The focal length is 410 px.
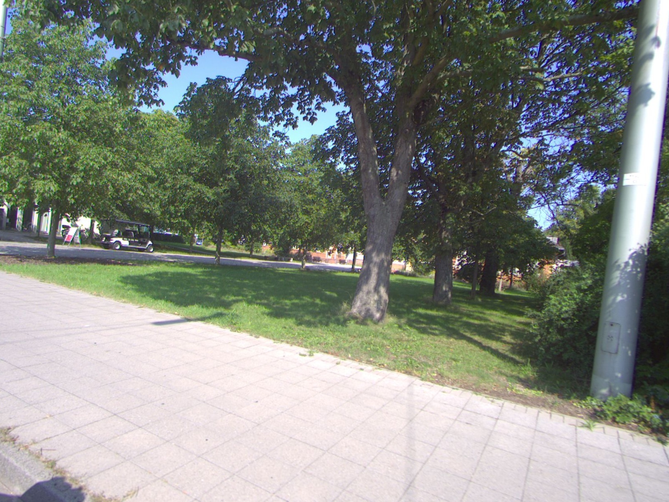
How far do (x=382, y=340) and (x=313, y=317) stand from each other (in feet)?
5.65

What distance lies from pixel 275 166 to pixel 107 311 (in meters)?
16.0

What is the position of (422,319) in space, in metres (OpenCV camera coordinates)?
(2.04, 1.53, 9.62)

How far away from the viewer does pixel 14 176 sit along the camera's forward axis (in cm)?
1150

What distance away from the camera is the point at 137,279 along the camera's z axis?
11.0 metres

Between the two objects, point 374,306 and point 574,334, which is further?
point 374,306

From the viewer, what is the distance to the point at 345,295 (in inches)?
528

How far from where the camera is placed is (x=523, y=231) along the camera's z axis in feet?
60.9

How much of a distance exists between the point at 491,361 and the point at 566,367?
1.10 metres

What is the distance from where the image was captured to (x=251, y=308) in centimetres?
829

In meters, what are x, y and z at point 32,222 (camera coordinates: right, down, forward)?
(-22.97, -2.06, 30.79)

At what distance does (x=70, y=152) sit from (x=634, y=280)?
47.8 ft

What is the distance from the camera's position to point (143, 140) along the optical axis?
672 inches

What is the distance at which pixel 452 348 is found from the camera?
6.67 metres

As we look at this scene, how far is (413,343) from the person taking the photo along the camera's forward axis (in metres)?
6.69

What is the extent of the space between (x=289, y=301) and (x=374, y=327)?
10.2ft

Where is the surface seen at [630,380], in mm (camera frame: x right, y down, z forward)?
(2983, 1255, 4220)

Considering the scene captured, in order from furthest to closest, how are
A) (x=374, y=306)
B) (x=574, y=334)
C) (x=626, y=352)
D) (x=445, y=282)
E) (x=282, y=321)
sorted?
1. (x=445, y=282)
2. (x=374, y=306)
3. (x=282, y=321)
4. (x=574, y=334)
5. (x=626, y=352)

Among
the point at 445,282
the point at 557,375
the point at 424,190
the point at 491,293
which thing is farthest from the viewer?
the point at 491,293

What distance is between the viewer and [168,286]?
34.5ft

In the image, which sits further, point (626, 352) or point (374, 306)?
point (374, 306)

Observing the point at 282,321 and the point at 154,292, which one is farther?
the point at 154,292

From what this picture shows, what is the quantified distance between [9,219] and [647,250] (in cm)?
3766
